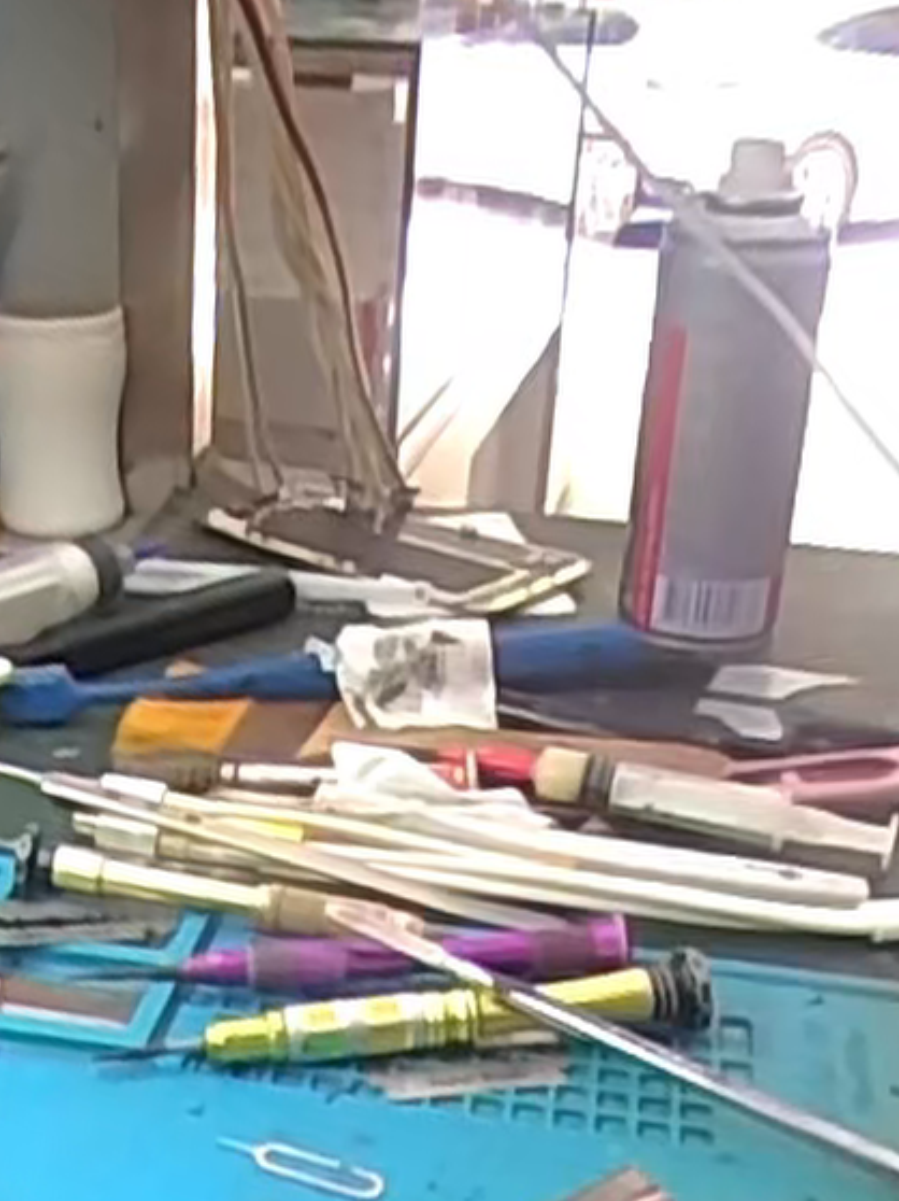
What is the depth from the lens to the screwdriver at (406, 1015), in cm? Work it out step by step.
Edges: (168, 1046), (715, 999)
Real size across the line of sight ~ 11.1 cm
Size in pixels = sqrt((715 - 168)**2 + (1046 - 999)**2) = 549 px
Focal length ~ 1720 px
Distance from the camera = focal length * real size / size in pixels = 1720 * 11.1 / 549 = 34.8 cm
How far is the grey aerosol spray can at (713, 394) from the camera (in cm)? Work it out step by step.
Edges: (762, 136), (687, 646)
Real size across the line of sight ~ 16.6 cm
Size in pixels = sqrt((762 - 687)**2 + (646 - 136)**2) = 515 px
Distance from the camera = focal length * real size / size in pixels = 1720 * 16.6 / 515 = 55.4 cm
